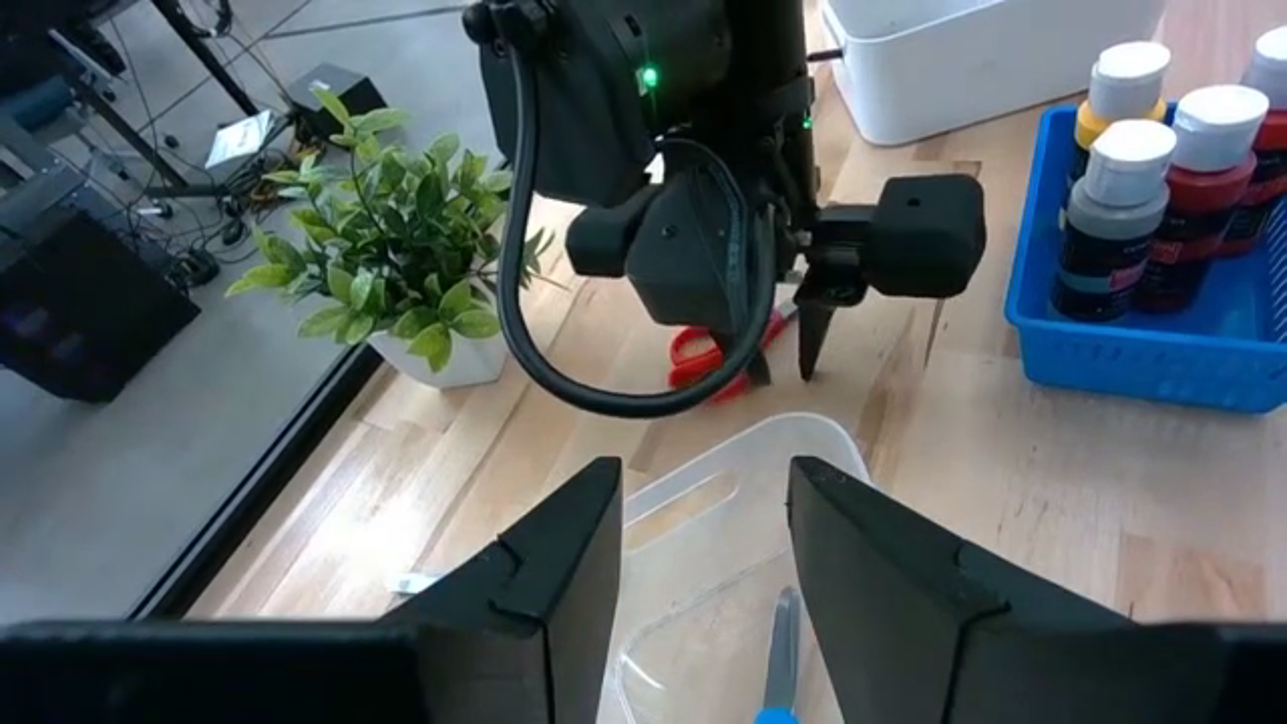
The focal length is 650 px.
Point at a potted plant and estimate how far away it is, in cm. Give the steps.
Pixel: (395, 254)
Opposite edges: (356, 343), (436, 139)
Span in the image = √((436 - 356)² + (343 - 139)²) = 219 px
True span ≈ 12.2 cm
Distance = focal length × true span / span in the image = 650 × 12.2 / 219 = 36.2 cm
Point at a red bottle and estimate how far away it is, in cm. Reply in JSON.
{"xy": [1221, 111], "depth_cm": 24.3}
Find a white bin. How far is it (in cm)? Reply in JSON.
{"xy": [954, 61], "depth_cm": 39.6}
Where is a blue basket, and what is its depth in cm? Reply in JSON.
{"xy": [1199, 354], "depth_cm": 24.2}
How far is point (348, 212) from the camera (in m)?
0.355
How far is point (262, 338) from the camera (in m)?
2.208
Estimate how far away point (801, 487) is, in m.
0.098
